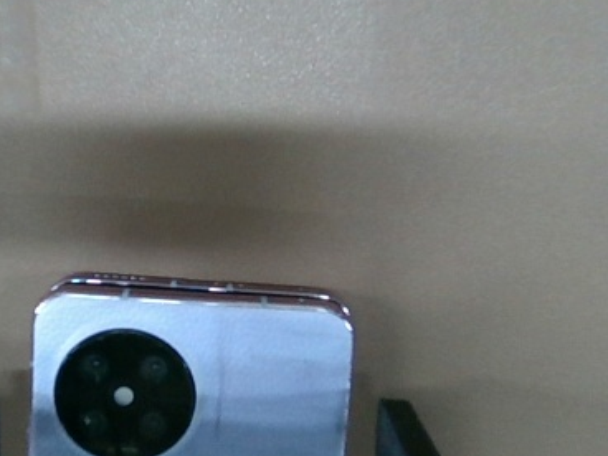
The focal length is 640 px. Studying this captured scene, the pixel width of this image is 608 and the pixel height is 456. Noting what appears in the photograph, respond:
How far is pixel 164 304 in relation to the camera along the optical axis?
0.138m

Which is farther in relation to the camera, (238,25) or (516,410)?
(516,410)

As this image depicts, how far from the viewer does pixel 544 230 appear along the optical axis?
0.165 metres

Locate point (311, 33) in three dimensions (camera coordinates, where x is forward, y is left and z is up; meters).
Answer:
(0.148, -0.002, 0.046)

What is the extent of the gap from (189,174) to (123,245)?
24 mm

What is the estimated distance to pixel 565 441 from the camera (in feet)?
0.582

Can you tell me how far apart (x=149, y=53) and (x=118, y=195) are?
0.035 meters

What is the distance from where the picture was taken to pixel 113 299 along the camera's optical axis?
0.137 metres

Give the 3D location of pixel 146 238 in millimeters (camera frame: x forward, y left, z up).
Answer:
(153, 39, -3)

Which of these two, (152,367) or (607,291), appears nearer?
(152,367)

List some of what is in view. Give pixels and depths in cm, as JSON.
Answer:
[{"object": "phone", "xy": [240, 410], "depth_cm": 14.5}]

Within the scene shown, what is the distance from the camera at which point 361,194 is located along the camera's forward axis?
0.157 meters

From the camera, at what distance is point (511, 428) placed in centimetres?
17.5

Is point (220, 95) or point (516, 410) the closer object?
point (220, 95)

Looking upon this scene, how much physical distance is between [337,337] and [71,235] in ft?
0.221

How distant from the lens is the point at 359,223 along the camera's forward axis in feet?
0.521

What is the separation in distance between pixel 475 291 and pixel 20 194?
0.373 ft

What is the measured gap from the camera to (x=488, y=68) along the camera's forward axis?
15.5 centimetres
